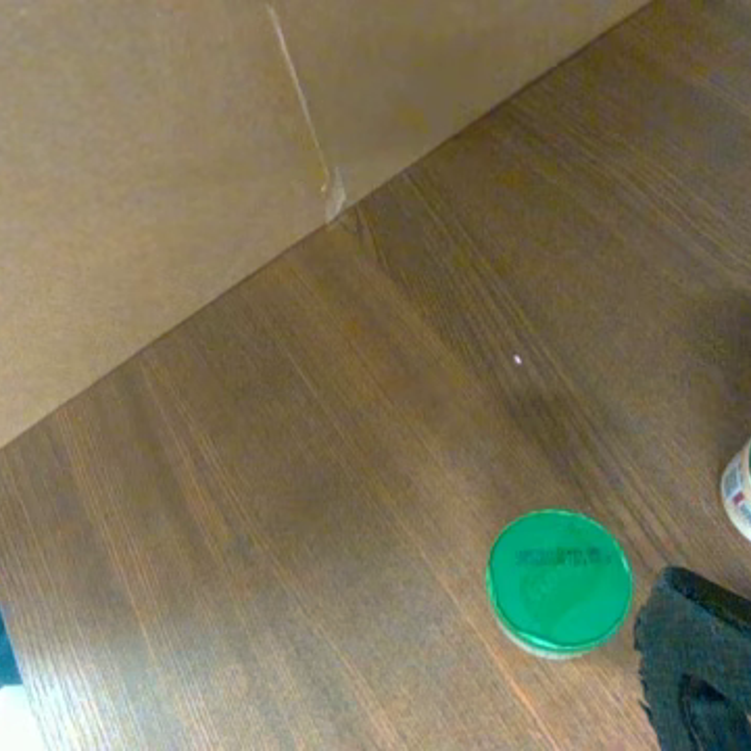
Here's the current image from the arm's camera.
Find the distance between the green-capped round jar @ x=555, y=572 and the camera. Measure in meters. 0.325 m
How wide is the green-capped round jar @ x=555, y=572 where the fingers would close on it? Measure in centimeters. 6.8 cm
